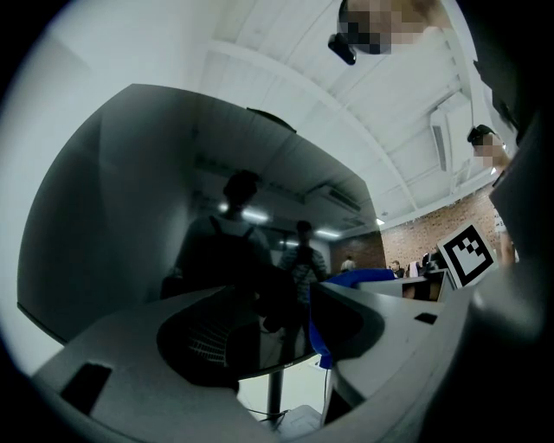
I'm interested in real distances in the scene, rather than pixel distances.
### What's the spatial distance between the spot at [374, 131] and the spot at [376, 125]? A rough figure will do.
approximately 0.1m

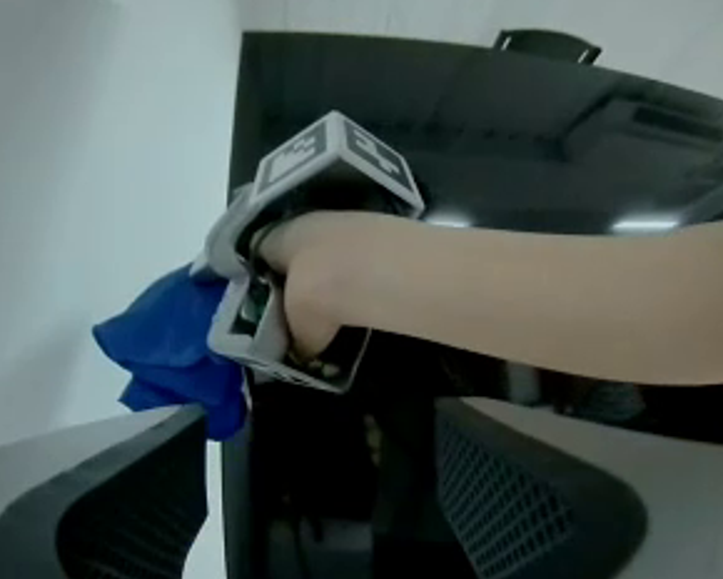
### What's the spatial distance between the spot at [454, 13] and the spot at [387, 293]? A rough figure will do.
approximately 2.0m

